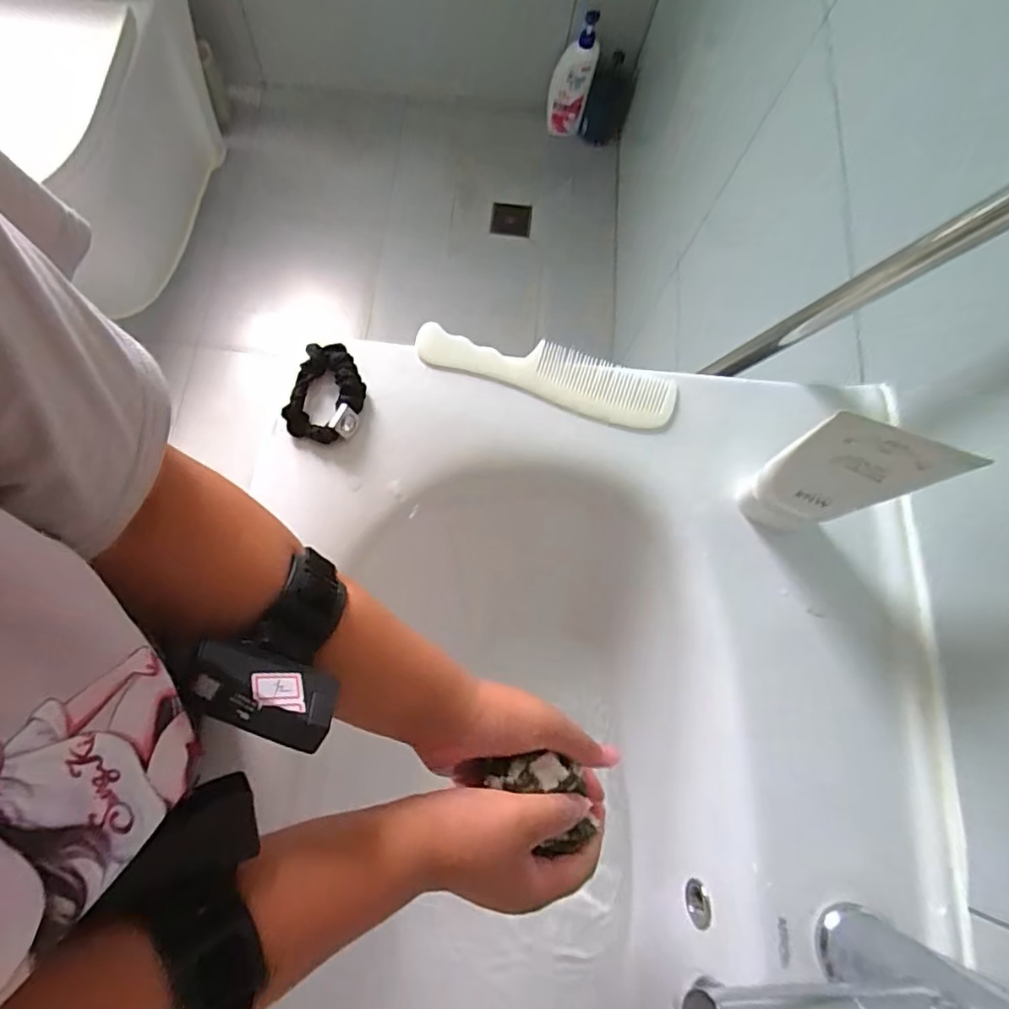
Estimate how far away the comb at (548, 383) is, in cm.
48.8
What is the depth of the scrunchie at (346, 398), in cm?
47.6
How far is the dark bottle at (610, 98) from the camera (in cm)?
141.5
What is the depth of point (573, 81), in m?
1.369
